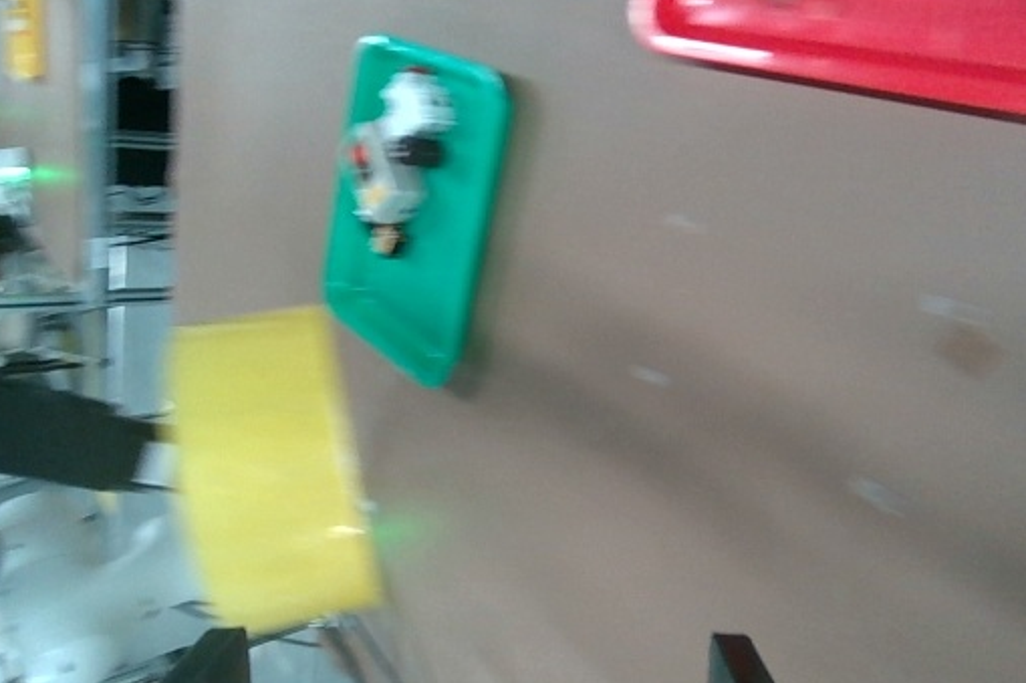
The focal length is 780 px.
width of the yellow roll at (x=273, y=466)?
0.058 meters
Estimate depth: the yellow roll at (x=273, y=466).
0.257 meters
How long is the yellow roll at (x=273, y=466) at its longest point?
0.108 meters
